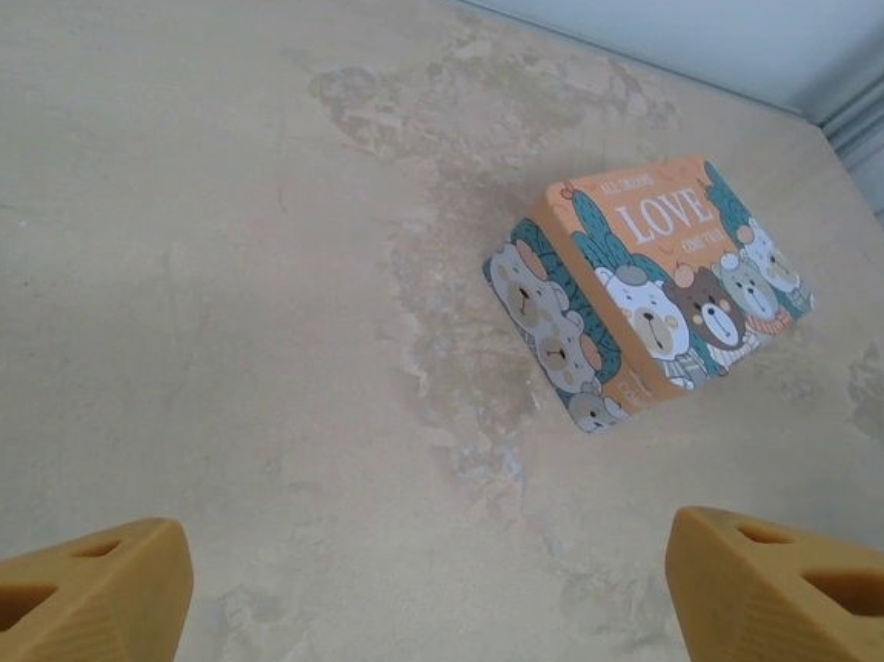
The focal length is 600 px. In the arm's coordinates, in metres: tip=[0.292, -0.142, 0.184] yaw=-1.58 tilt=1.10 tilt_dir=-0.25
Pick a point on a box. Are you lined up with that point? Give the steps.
Box: at (641, 280)
Where the gripper would land if lowered vertically: (236, 650)
Offset right in the image ≈ 0.167 m
Offset up in the image ≈ 0.176 m
Image right, in the arm's axes = (cos(yaw), sin(yaw)) = (cos(-1.58), sin(-1.58)) = (-0.009, -1.000)
Image up, in the arm's axes = (-sin(yaw), cos(yaw)) = (1.000, -0.009)
Move = offset right × image right + offset up × image up = 0.167 × (-0.009, -1.000) + 0.176 × (1.000, -0.009) = (0.174, -0.169) m
New position = tip + move = (0.292, -0.142) + (0.174, -0.169) = (0.466, -0.311) m
Length of the move = √(0.174² + (-0.169)²) = 0.243 m
Lined up (within 0.02 m)? 0.243 ≥ 0.02, so no
